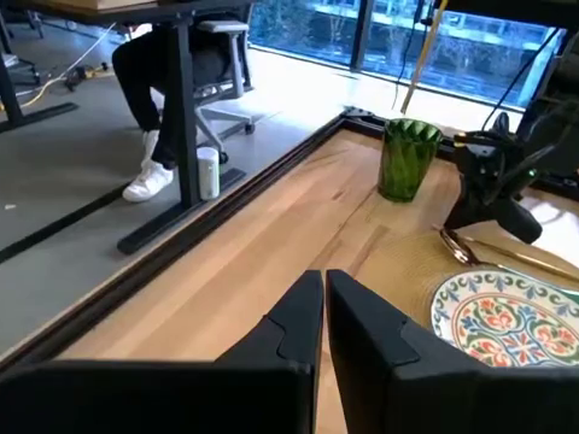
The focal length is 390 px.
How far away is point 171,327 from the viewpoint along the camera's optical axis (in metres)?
0.40

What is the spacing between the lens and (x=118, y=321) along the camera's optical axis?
1.324ft

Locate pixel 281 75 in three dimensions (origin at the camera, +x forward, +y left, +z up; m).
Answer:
(3.271, 0.065, 1.183)

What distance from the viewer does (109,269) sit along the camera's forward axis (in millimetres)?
1413

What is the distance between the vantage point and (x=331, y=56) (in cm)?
347.9

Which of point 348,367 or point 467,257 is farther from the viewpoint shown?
point 467,257

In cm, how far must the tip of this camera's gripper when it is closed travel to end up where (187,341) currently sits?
32.0

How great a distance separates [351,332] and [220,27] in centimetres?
183.7

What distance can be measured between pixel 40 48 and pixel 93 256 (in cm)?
268.9

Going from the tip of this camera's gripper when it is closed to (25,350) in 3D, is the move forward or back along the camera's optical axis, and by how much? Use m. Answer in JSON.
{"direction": "forward", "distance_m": 0.250}

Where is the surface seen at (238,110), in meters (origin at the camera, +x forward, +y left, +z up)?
(2.645, 0.346, 0.720)

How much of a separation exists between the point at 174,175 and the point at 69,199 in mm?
471

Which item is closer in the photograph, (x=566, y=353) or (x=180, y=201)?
(x=566, y=353)

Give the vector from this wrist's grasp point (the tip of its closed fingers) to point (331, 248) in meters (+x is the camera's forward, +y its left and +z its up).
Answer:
(0.405, -0.045, -0.022)

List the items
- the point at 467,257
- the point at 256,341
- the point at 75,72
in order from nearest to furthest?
the point at 256,341 < the point at 467,257 < the point at 75,72

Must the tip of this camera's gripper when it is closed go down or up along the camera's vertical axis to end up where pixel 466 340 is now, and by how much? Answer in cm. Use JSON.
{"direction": "down", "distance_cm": 10.8}

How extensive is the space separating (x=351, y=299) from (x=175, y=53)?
1.41 m

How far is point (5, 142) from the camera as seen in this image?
2.11 meters

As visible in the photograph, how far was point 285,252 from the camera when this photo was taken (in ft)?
1.66

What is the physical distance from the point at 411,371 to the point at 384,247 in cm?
47.7

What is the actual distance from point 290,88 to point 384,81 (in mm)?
885

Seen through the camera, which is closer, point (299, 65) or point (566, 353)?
point (566, 353)

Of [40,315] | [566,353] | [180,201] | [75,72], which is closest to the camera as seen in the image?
[566,353]

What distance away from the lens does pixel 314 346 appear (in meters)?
0.06

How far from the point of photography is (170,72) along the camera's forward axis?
136.9 centimetres

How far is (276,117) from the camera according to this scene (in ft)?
8.51

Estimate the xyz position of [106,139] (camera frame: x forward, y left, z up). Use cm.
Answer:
(222.0, 104.1, 44.3)
